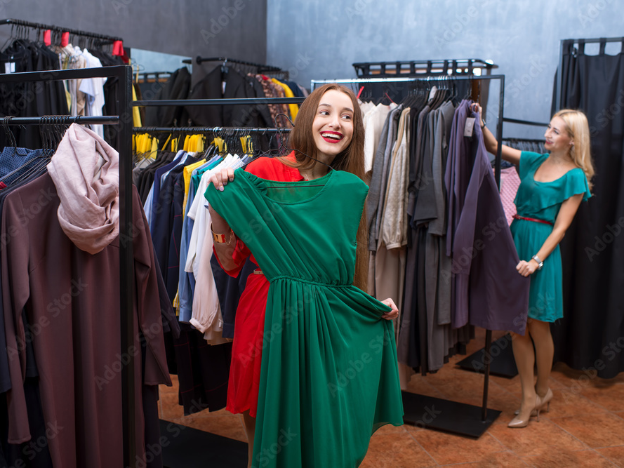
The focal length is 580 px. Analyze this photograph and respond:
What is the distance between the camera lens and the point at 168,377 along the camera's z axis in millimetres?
2095

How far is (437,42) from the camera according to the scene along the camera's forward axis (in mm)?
5603

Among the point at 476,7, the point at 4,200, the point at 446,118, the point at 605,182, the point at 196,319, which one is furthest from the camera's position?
the point at 476,7

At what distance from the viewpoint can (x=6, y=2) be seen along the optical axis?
12.8ft

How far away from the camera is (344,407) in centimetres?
181

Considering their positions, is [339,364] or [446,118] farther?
[446,118]

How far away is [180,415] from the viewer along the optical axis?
342 cm

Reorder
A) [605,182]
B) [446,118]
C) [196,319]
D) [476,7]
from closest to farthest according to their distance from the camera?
[196,319], [446,118], [605,182], [476,7]

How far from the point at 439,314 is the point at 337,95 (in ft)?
5.11

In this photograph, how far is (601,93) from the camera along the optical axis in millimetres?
3871

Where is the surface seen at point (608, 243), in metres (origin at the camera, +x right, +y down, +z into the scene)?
(2.01, 0.06, 3.97)

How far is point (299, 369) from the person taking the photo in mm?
1791

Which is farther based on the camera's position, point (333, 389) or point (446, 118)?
point (446, 118)

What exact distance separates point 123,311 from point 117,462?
0.72 m

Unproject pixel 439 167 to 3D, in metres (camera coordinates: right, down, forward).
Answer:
(0.66, -0.35, 3.03)

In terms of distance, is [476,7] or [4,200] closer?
[4,200]

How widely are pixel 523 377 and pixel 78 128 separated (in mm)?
2837

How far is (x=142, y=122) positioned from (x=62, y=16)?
0.93 meters

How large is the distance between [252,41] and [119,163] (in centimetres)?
508

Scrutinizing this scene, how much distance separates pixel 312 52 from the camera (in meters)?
6.29

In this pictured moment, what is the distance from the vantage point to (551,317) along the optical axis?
3.36m

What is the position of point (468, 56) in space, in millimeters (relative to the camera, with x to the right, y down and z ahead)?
(1460, -1656, 5450)

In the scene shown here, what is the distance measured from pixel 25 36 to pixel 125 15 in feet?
3.30
